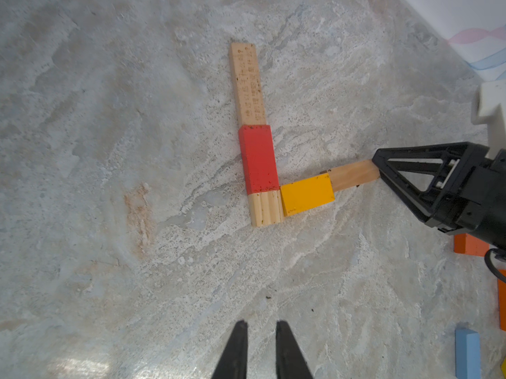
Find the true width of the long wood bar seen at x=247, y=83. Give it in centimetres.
2.6 centimetres or so.
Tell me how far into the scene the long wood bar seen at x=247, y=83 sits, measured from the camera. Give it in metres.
I'd say 0.215 metres.
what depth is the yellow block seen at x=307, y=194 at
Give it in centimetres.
The depth is 23.1 centimetres.
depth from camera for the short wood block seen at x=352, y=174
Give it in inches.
10.1 inches, roughly.
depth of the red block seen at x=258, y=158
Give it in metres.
Estimated at 0.213 metres.
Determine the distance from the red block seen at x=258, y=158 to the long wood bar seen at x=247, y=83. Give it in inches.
Roughly 2.7 inches.
